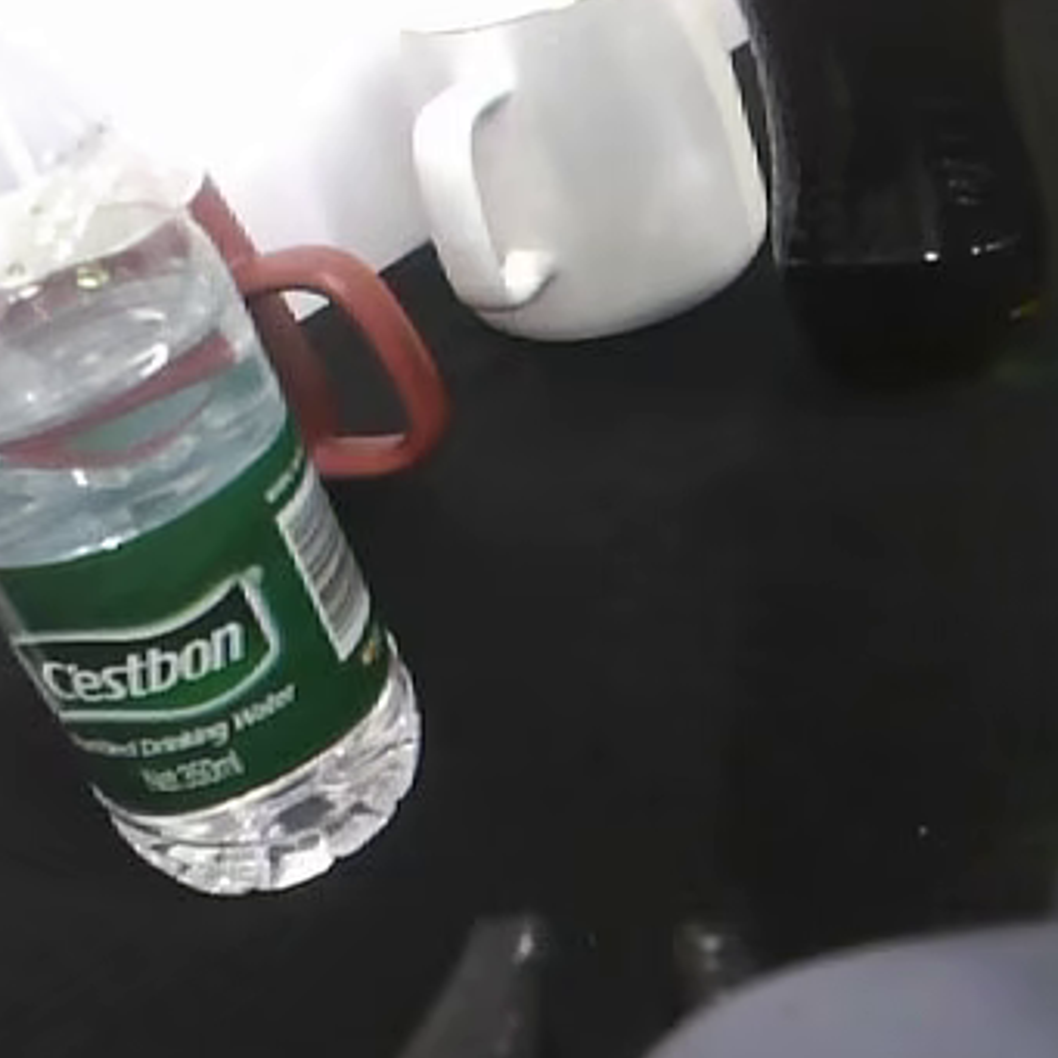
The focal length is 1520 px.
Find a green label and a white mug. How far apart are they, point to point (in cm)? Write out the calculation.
Green label: at (212, 650), depth ≈ 24.0 cm
White mug: at (584, 144), depth ≈ 38.6 cm
Difference in the image plane ≈ 13.9 cm
Depth difference = 38.6 - 24.0 = 14.6 cm
Distance = √(difference in the image plane² + depth difference²) = √(13.9² + 14.6²) = 20.2 cm
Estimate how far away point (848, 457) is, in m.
0.327
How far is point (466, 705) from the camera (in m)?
0.295
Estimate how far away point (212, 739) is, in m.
0.247
